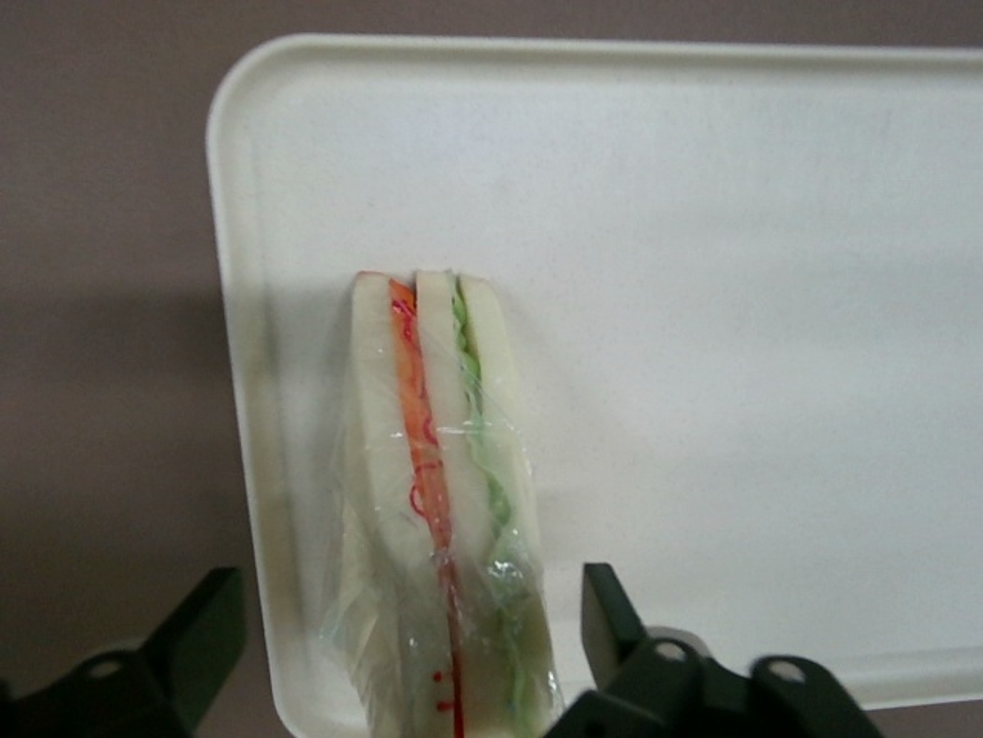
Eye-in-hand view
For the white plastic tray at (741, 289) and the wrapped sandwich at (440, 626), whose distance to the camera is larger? white plastic tray
